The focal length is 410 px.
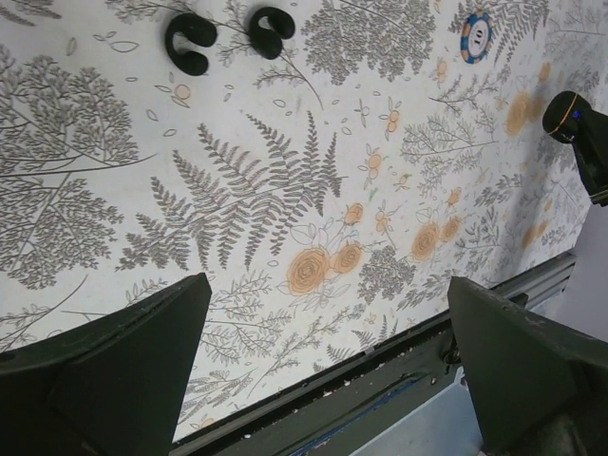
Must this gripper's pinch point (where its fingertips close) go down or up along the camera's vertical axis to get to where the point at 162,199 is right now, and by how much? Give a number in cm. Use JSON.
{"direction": "up", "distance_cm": 3.5}

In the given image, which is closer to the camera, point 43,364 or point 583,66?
point 43,364

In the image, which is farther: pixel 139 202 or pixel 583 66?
pixel 583 66

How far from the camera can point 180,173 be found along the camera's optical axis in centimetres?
22.6

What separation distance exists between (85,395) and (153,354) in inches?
1.09

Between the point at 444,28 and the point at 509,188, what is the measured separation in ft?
0.785

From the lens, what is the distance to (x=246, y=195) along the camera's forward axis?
256mm

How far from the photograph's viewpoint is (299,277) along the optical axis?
12.29 inches

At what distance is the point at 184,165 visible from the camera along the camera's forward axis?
22.5cm

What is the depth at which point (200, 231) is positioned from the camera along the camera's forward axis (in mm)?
246

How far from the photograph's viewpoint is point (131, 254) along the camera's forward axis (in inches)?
8.91

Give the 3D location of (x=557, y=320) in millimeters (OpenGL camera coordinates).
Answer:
(527, -193, -808)

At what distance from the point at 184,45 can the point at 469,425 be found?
2.568 feet

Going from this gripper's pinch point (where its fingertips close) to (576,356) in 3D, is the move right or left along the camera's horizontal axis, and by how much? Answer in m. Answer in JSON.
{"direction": "right", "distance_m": 0.042}

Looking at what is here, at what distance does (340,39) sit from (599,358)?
0.233 m

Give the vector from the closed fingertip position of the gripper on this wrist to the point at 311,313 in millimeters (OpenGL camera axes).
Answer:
(-2, -50, -187)

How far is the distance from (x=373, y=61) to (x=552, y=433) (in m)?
0.252

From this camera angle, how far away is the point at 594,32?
0.454 meters

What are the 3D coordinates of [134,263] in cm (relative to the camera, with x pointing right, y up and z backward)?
(-9.2, -2.0, -22.9)

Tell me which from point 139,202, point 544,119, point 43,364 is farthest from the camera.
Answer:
point 544,119

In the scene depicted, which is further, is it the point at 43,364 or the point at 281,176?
the point at 281,176

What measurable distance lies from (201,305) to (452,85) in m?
0.289

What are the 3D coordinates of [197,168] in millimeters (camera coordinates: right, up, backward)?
(-59, 33, -230)

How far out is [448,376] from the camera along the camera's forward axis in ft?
1.853

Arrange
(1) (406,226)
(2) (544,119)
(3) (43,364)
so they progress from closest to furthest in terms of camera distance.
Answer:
(3) (43,364) < (1) (406,226) < (2) (544,119)

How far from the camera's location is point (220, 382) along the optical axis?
304mm

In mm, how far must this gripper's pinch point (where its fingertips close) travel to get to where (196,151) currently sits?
119
